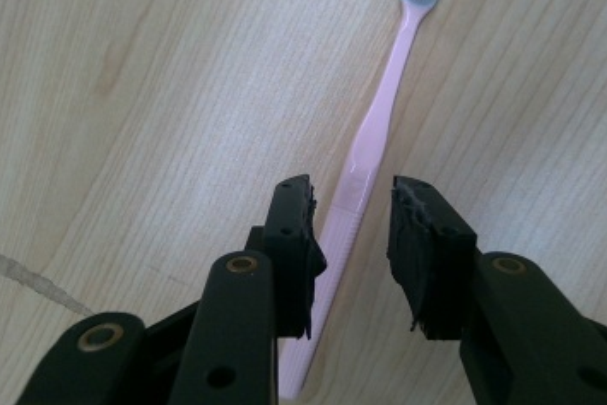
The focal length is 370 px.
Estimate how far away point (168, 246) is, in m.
0.15
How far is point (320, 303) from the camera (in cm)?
14.7
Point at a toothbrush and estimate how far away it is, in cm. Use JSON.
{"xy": [358, 175], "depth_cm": 13.8}
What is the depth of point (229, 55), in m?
0.14
